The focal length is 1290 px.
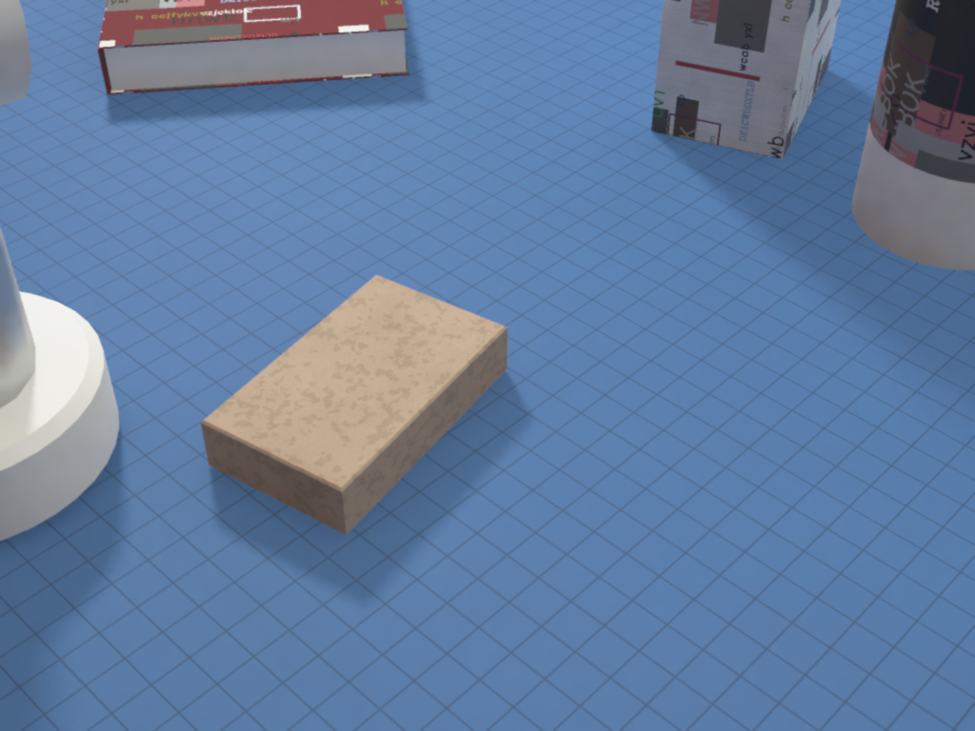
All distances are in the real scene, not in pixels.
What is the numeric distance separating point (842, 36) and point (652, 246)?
222 millimetres

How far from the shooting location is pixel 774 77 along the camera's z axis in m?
0.553

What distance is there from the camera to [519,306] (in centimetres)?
49.4

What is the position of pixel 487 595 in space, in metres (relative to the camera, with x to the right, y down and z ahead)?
(0.000, 0.069, 0.386)

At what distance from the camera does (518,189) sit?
55.6 centimetres

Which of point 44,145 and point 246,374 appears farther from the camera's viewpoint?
point 44,145

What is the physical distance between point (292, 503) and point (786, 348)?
0.191 meters

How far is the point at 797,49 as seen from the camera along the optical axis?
541mm

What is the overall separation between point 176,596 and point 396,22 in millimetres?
339

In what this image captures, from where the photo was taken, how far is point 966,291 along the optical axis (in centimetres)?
50.1

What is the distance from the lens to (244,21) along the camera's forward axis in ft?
2.048

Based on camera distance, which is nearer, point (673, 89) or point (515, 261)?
point (515, 261)

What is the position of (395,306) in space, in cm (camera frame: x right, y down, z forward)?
(-3.3, -2.1, 45.9)

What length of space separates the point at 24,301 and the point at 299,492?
121 millimetres

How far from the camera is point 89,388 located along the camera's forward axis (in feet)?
1.337

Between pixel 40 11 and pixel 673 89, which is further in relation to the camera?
pixel 40 11

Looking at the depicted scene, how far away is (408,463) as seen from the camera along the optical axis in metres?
0.423
